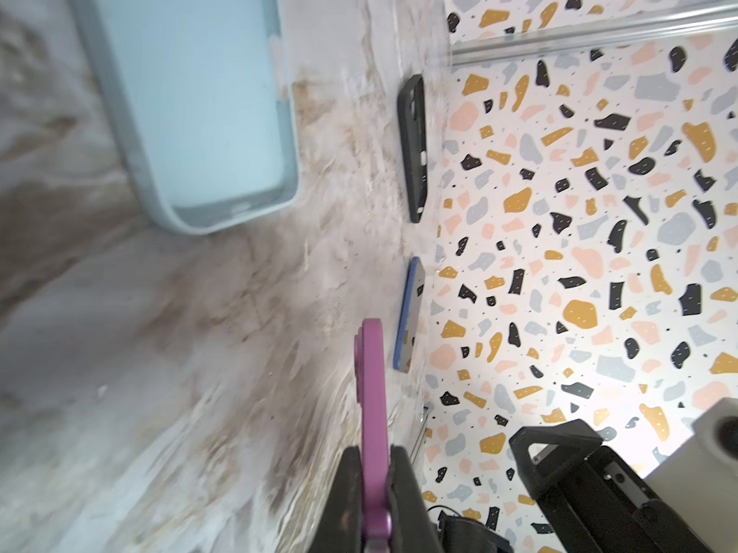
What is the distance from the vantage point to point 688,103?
55.2 cm

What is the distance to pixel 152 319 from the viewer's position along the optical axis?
10.2 centimetres

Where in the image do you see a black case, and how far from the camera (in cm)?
[413, 143], 36.1 cm

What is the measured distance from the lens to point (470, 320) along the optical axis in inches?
26.89

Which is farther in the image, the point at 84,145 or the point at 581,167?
the point at 581,167

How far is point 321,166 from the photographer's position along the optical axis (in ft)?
0.634

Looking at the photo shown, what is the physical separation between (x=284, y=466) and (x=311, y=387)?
0.044 metres

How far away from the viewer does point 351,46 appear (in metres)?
0.218

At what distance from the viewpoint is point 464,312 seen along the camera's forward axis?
2.254 ft

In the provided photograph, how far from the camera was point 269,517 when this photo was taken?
0.167m

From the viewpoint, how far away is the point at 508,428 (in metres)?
0.667

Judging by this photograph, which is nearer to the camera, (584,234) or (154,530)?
(154,530)

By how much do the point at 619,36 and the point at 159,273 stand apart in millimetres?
799

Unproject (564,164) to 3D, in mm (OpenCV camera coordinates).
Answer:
(390, -207, 617)

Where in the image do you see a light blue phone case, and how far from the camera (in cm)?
(200, 105), 11.4 cm

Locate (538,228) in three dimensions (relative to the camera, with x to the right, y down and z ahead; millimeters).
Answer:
(351, -91, 635)

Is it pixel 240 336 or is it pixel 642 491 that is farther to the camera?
pixel 642 491

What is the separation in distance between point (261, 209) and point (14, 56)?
2.89 inches

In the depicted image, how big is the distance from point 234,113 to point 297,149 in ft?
0.124
